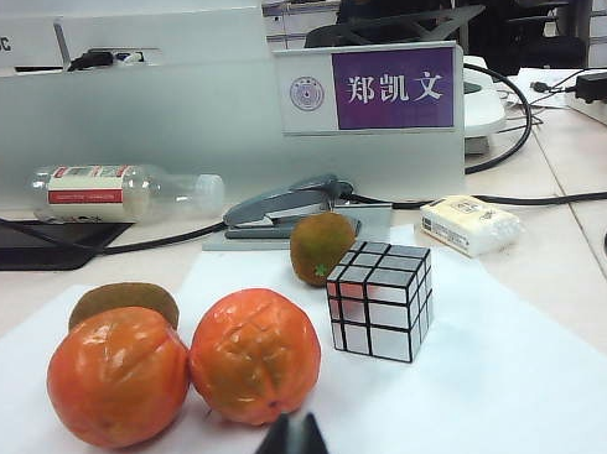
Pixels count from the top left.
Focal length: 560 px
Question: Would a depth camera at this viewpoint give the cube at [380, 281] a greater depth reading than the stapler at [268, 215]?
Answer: no

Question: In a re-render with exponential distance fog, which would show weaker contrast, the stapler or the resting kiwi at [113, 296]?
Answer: the stapler

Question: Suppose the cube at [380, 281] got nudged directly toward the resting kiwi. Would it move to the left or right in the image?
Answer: left

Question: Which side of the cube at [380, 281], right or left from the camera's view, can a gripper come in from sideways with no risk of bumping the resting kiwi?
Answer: right

